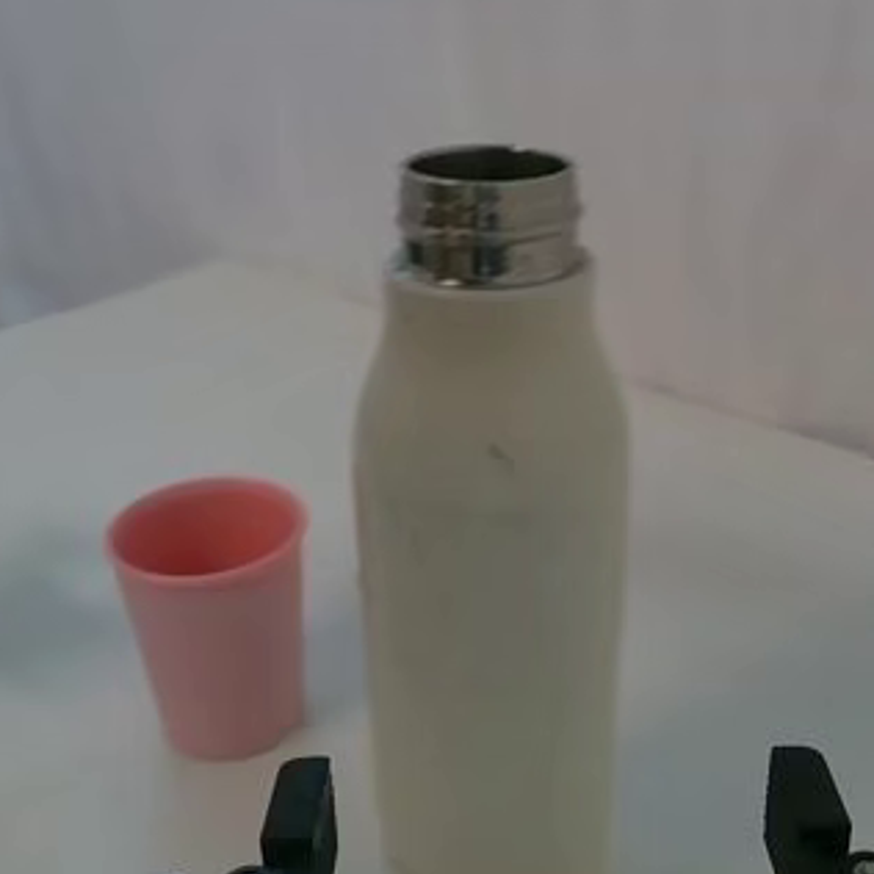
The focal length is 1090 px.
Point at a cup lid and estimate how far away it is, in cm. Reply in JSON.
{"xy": [211, 612], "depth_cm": 34.9}
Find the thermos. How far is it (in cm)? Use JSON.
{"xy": [490, 612], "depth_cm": 25.1}
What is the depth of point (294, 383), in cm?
68.4
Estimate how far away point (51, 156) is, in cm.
94.3
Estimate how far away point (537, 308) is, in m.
0.23
